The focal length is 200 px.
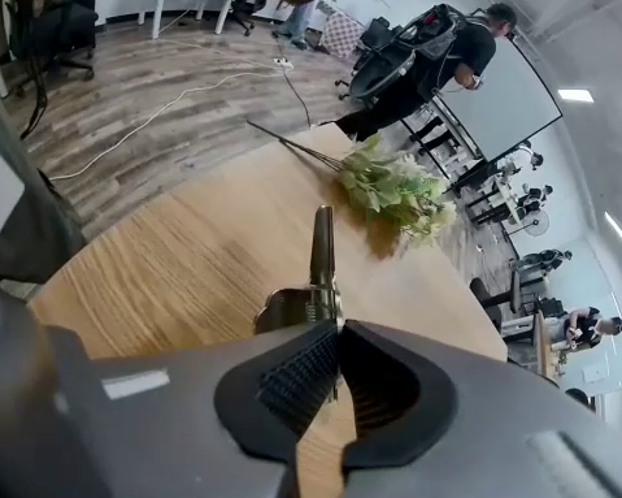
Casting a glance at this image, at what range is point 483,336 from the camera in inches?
13.65

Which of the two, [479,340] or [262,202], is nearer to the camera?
[262,202]

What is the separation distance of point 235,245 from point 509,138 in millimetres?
2295

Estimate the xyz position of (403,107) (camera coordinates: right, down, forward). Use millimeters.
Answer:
(561, -901, 965)

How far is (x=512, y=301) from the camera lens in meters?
0.685

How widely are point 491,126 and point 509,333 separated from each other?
82.65 inches

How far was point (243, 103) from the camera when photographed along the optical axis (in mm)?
1274

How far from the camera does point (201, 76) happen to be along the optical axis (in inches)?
45.76

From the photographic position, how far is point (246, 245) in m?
0.189

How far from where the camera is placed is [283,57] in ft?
5.821

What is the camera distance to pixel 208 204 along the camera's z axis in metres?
0.184

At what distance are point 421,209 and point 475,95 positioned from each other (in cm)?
200.8

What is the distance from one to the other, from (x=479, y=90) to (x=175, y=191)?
224.7cm

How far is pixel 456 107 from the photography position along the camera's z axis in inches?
48.53

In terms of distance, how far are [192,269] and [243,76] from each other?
2.030 metres

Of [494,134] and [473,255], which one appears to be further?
[473,255]

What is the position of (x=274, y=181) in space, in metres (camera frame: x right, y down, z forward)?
(-0.045, -0.080, 0.228)

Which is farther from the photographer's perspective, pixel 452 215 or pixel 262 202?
pixel 452 215

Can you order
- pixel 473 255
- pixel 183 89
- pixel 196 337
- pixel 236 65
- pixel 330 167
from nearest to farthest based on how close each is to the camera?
1. pixel 196 337
2. pixel 330 167
3. pixel 183 89
4. pixel 236 65
5. pixel 473 255

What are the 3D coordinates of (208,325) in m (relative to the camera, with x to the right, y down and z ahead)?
(-0.085, 0.063, 0.153)

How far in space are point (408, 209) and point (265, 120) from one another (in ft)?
4.930

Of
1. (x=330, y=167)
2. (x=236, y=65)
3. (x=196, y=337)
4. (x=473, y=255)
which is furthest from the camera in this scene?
(x=473, y=255)

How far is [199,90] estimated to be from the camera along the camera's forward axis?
1.121 m
